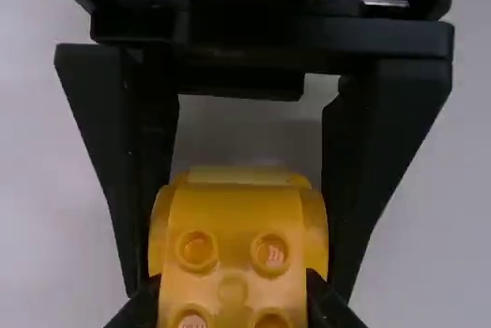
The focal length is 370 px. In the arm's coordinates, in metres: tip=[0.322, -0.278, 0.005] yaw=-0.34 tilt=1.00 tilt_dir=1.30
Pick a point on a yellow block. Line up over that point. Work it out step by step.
Yellow block: at (235, 242)
Going straight down, the gripper lands at: (233, 291)
Gap right in the picture ≈ 0.001 m
Gap up in the picture ≈ 0.008 m
Picture right, in the arm's axes = (cos(yaw), sin(yaw)) = (cos(-0.34), sin(-0.34)) = (0.943, -0.333)
Picture up, in the arm's axes = (-sin(yaw), cos(yaw)) = (0.333, 0.943)
Move = gap right × picture right + gap up × picture up = 0.001 × (0.943, -0.333) + 0.008 × (0.333, 0.943) = (0.004, 0.007) m
New position = tip + move = (0.322, -0.278) + (0.004, 0.007) = (0.326, -0.271) m
Distance to move = √(0.004² + 0.007²) = 0.008 m
Lined up before moving (within 0.02 m)? 0.008 < 0.02, so yes
